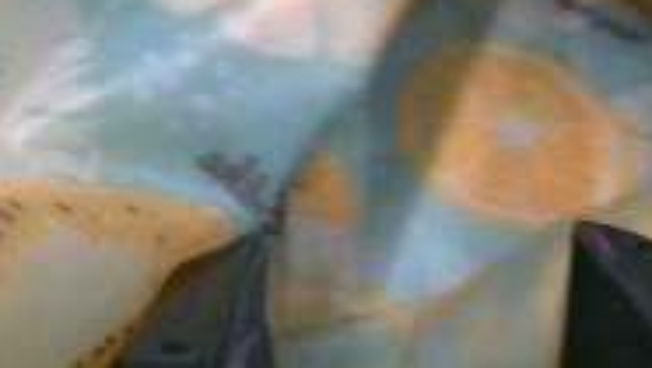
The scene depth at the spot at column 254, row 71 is 4.1 inches.
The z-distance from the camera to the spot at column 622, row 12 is 7.5 inches.
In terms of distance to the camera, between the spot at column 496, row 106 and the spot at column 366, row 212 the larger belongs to the spot at column 496, row 106.
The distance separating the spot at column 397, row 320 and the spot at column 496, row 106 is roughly 2.4 inches.
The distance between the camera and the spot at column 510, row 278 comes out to 5.1 inches.
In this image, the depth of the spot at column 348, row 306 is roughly 5.4 inches.
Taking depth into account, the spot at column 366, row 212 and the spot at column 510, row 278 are 1.3 inches apart.
